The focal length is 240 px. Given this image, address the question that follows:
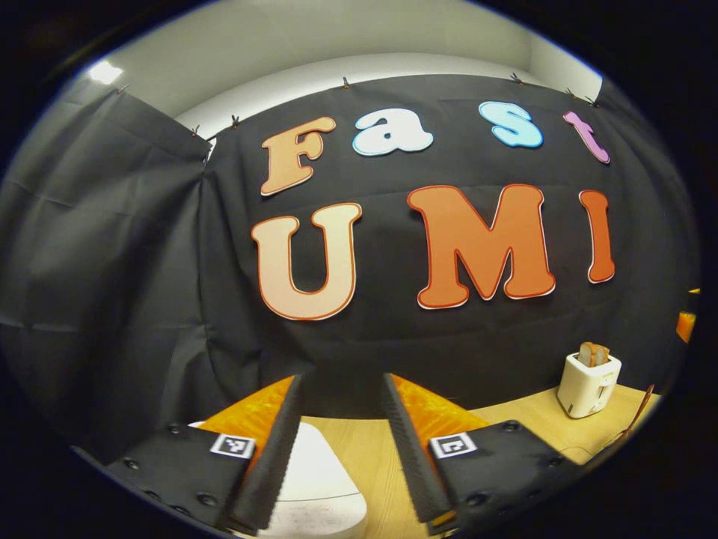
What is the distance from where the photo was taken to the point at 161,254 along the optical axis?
606mm

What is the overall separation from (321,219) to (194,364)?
0.668 m

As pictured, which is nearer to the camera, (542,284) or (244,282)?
(542,284)

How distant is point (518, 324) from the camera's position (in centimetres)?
48.2

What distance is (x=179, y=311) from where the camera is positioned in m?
0.617

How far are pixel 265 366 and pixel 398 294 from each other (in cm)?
47.4

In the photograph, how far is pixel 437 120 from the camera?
0.544m

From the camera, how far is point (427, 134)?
1.790 ft

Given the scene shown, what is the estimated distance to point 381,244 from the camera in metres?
0.545

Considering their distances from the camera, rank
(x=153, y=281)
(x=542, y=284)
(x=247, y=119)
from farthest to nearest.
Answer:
(x=247, y=119) > (x=153, y=281) > (x=542, y=284)

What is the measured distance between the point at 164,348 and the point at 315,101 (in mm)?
1140

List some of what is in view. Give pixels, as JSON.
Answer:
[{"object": "rice cooker", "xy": [311, 479]}]

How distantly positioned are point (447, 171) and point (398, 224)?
0.679ft

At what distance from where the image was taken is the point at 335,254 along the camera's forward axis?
0.573 metres

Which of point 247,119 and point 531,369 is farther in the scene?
point 247,119

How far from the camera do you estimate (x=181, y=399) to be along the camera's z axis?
19.56 inches

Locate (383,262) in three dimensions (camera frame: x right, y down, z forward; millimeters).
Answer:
(56, -18, 542)

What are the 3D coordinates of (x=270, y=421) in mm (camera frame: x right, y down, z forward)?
(-43, 87, 91)
